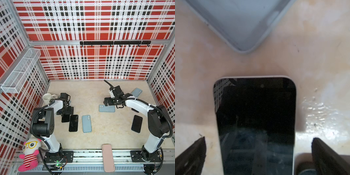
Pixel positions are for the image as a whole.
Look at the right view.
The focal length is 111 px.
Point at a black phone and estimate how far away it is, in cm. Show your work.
Pixel: (255, 120)
Opposite edges: (217, 128), (294, 128)
Size in pixels = 294 - 217 = 77 px
Real size ~ 7.6 cm
Distance from the camera = focal length * real size / size in pixels = 111 * 7.6 / 77 = 11.0 cm
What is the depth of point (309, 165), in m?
0.11
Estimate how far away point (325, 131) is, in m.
0.11
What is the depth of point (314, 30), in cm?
9.0
